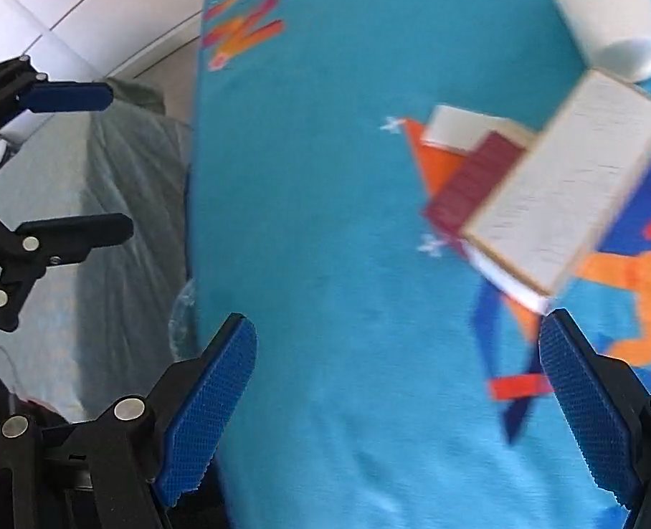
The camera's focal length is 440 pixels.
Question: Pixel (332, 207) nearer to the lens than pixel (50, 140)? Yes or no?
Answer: Yes

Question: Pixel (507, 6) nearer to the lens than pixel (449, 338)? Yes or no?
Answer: No

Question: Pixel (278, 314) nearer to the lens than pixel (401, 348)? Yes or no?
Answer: No

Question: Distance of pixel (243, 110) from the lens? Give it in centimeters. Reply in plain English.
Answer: Approximately 32.2 centimeters.

